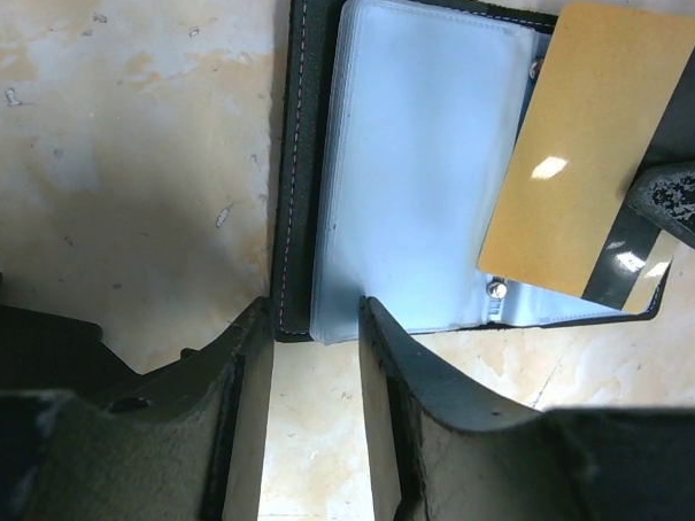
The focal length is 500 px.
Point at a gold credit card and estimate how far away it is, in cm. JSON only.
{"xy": [653, 79], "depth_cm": 13.5}
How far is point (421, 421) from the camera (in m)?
0.064
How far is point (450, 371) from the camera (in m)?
0.091
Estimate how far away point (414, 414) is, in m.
0.069
